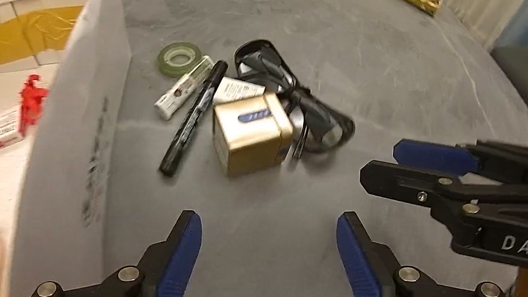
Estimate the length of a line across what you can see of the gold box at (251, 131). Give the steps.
Physical span ≈ 5.9 cm
Endpoints: (243, 99), (262, 168)
Apparent span = √((262 - 243)² + (168 - 99)²) = 72 px
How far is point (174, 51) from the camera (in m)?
0.30
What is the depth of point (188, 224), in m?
0.10
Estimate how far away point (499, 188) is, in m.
0.10
